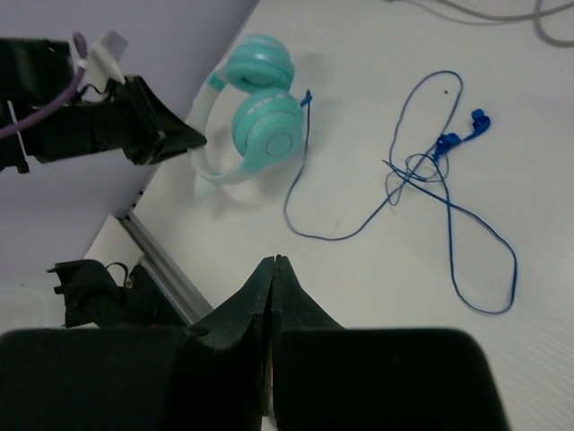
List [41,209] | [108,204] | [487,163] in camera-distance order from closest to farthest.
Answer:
[487,163] → [41,209] → [108,204]

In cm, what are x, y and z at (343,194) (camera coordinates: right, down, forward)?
(6.6, -2.8, 42.9)

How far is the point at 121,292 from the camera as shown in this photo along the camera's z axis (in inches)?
19.34

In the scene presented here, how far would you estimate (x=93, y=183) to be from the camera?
2.312ft

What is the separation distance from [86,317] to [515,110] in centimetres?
54.4

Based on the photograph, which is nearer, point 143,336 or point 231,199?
point 143,336

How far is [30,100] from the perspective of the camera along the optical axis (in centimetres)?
34.1

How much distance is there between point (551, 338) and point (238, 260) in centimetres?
35.6

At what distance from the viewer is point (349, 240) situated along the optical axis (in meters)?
0.404

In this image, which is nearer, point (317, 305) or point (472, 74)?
point (317, 305)

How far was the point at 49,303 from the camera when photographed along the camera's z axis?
0.425 meters

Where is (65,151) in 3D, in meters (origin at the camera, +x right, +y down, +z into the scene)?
(-0.238, -0.071, 0.374)

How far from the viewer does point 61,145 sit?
0.369 metres

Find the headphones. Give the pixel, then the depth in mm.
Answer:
(265, 121), 388 mm

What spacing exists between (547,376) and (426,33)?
386 millimetres

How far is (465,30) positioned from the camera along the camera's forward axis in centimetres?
40.2

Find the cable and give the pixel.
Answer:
[448, 206]

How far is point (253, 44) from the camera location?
16.24 inches

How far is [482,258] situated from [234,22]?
681 millimetres
